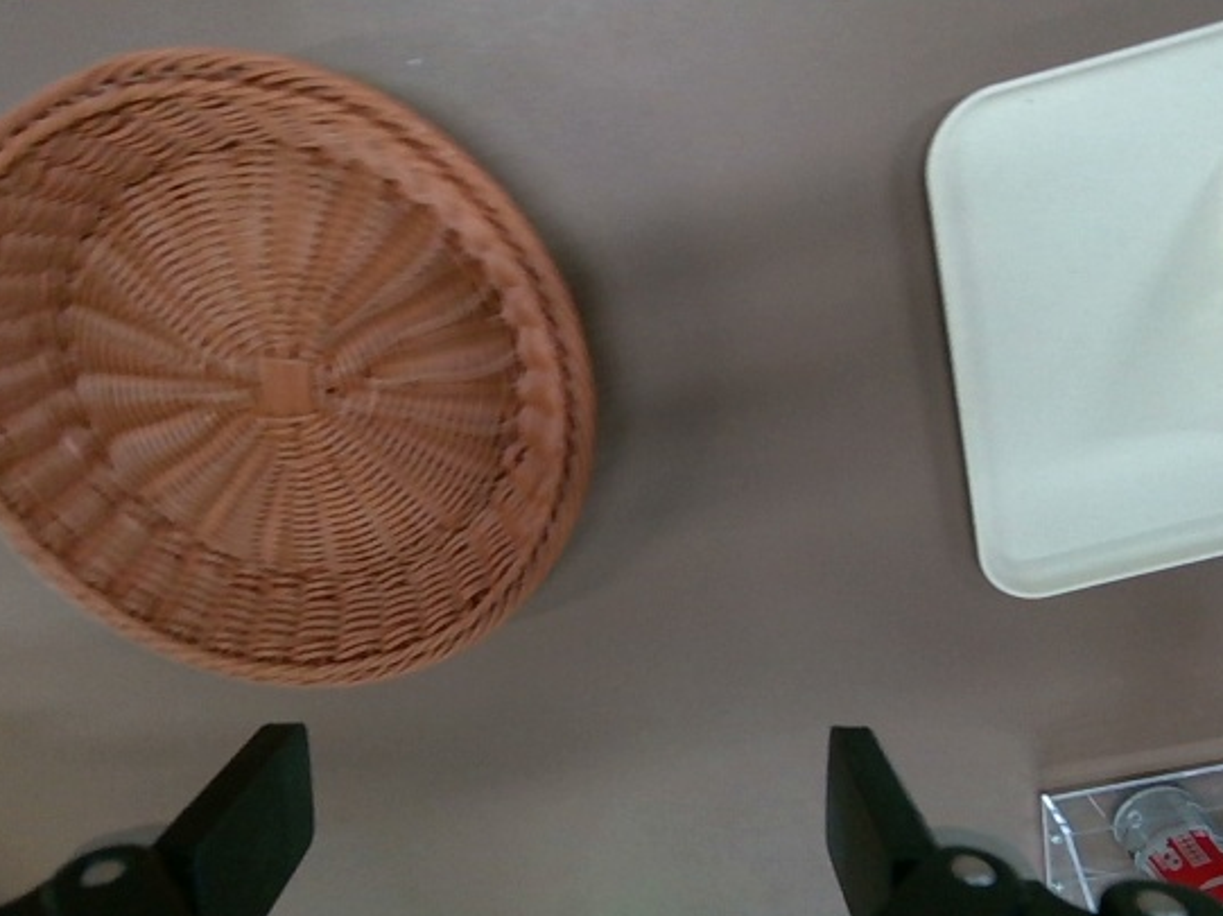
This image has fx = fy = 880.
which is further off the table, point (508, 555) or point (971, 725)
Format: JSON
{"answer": "point (508, 555)"}
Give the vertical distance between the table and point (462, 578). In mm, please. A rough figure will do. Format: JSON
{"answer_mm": 35}
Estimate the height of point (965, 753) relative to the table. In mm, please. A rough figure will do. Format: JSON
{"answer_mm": 0}
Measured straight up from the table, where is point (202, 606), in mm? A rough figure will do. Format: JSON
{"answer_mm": 34}
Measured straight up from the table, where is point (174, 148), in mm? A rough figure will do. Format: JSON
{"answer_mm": 21}
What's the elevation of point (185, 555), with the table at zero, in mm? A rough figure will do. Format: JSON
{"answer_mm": 18}
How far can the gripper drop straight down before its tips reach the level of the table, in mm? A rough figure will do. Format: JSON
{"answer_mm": 287}
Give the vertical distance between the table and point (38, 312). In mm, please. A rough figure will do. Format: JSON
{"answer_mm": 22}
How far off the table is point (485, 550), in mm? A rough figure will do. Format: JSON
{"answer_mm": 32}
